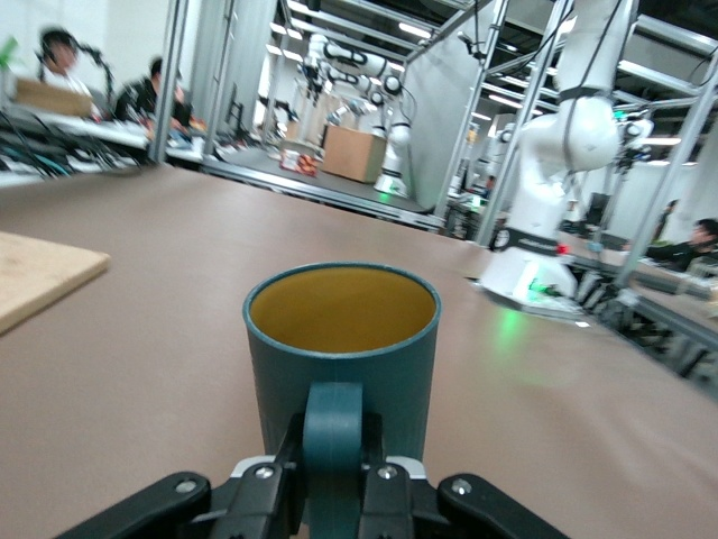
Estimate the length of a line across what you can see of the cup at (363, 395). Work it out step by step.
True size ≈ 6.5 cm
Endpoints: (260, 412), (429, 385)
Size in pixels = √((429 - 260)² + (412 - 385)²) = 171 px
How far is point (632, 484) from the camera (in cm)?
39.1
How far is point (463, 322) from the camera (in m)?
0.707
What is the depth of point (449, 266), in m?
1.109
